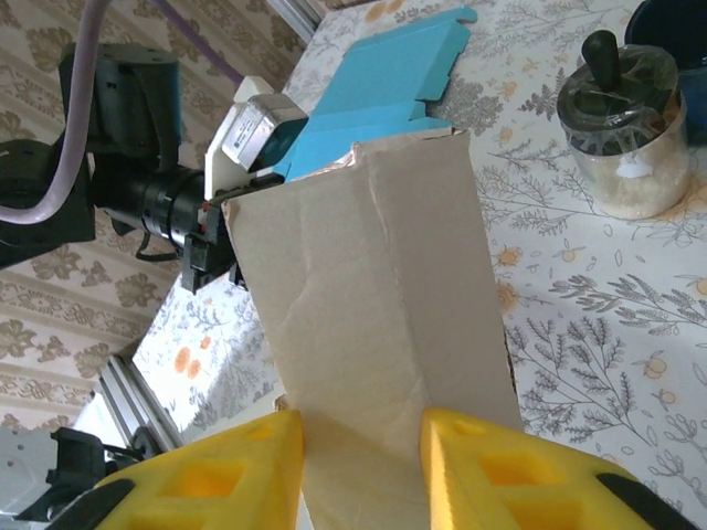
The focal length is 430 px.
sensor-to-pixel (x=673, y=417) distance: 26.1 cm
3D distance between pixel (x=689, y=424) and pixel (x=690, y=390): 2.0 cm
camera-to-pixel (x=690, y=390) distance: 26.1 cm
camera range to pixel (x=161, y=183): 29.8 cm
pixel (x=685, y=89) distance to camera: 26.1 cm
